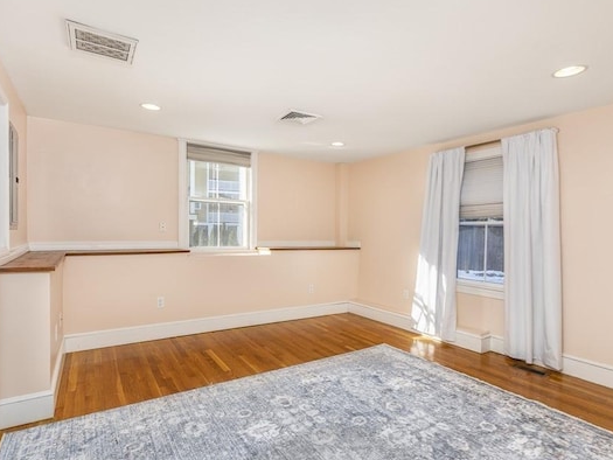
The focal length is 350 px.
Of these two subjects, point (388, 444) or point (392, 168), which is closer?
point (388, 444)

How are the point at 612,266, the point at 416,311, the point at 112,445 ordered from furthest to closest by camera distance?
the point at 416,311
the point at 612,266
the point at 112,445

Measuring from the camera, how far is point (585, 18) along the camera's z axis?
1.71m

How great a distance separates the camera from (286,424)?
7.51ft

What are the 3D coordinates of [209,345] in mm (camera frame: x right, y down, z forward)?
(-1066, 1265, 3829)

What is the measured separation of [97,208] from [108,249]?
0.46 m

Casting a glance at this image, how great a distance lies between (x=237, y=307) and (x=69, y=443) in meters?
2.52

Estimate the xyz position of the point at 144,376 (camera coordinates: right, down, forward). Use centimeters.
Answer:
(-140, 126, 301)

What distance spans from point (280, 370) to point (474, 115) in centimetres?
294

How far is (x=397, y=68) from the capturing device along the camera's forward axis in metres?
2.28

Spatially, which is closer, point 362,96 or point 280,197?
point 362,96

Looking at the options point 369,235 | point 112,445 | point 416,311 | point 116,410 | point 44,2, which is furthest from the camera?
point 369,235

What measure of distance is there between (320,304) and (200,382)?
8.37ft

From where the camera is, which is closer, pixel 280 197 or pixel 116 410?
pixel 116 410

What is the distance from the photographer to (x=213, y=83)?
2.57 meters

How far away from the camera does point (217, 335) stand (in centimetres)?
417

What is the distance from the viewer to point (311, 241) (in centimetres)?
543

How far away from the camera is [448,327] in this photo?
398 cm

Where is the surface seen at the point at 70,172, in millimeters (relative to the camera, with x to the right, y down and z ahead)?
(-2482, -610, 3635)

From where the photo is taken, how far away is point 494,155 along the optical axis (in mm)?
3726

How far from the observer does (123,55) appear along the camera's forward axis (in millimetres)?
2142

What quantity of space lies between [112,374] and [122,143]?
2.43 m

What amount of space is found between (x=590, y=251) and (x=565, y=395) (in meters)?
1.23
